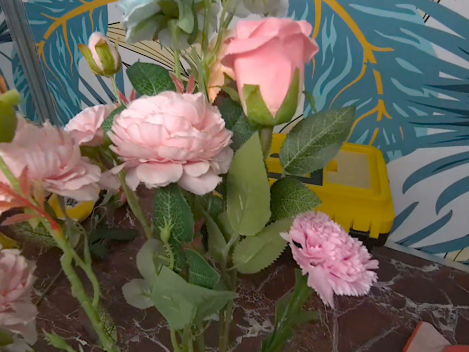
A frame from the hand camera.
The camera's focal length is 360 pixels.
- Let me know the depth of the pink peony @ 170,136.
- approx. 0.20 m
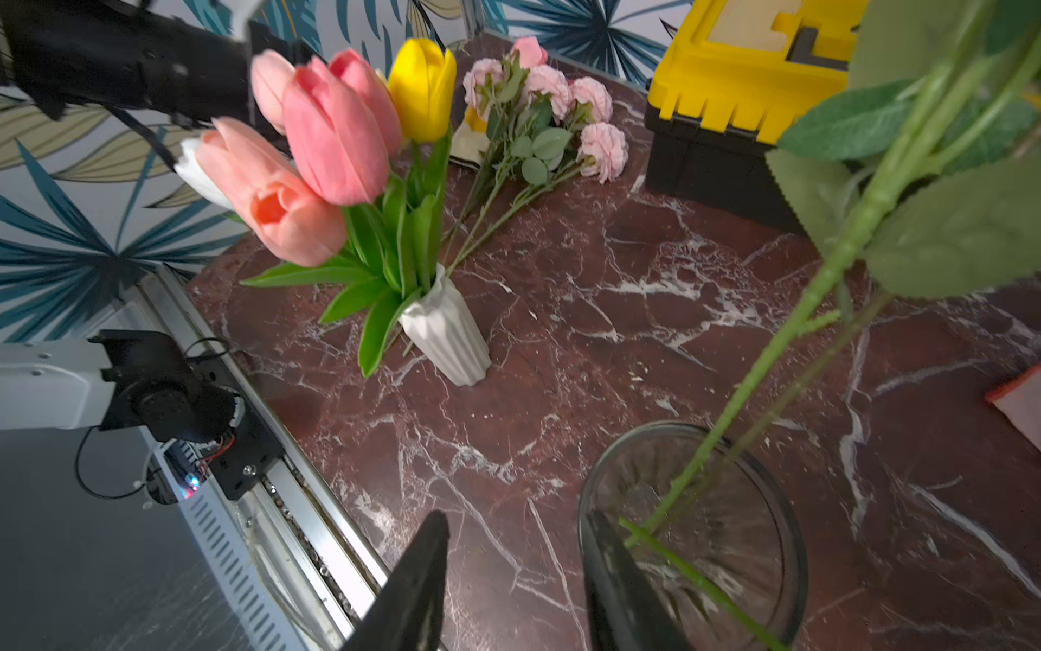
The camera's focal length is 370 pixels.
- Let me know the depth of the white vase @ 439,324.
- approx. 0.31 m
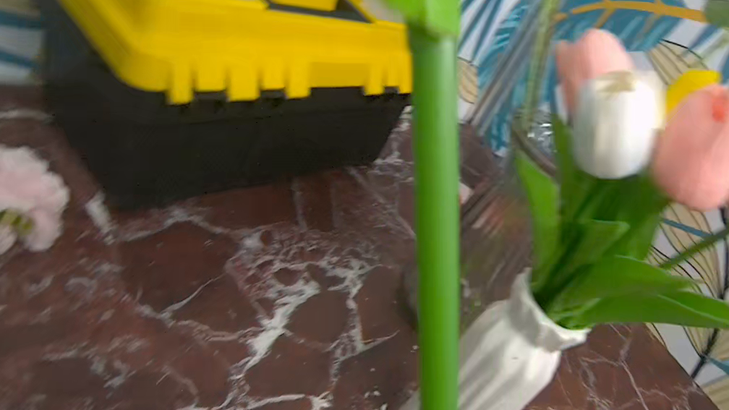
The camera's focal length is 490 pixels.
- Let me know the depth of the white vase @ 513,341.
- approx. 0.30 m
